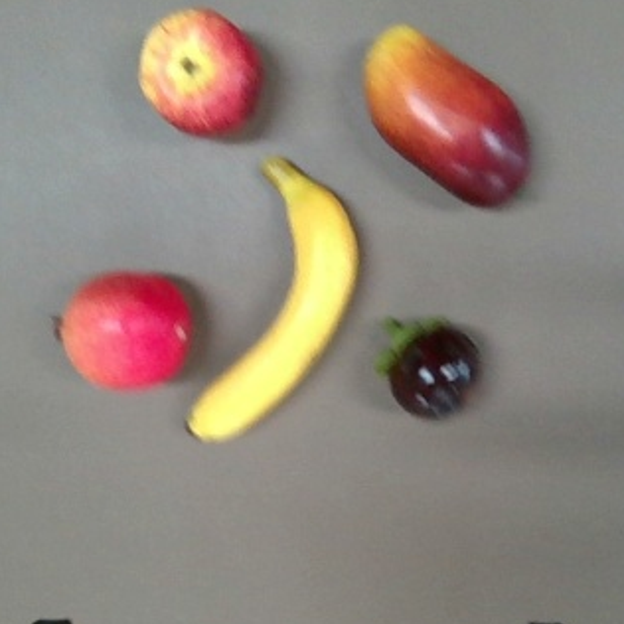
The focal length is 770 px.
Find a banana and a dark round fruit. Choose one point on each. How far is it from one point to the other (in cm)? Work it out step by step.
Banana: at (247, 393), depth ≈ 49.7 cm
Dark round fruit: at (431, 374), depth ≈ 46.8 cm
Difference in the image plane ≈ 11.6 cm
Depth difference = 49.7 − 46.8 = 2.9 cm
Total distance = √(difference in the image plane² + depth difference²) = √(11.6² + 2.9²) = 12.0 cm
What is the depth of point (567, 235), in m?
0.496
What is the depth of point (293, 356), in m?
0.488
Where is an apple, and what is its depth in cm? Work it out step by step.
Location: (198, 64)
Edge pixels: (155, 26), (247, 118)
Size in the image = √((247 − 155)² + (118 − 26)²) = 130 px
Physical size ≈ 7.0 cm
Depth = focal length × physical size / size in the image = 770 × 7.0 / 130 = 41.5 cm
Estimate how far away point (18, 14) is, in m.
0.492
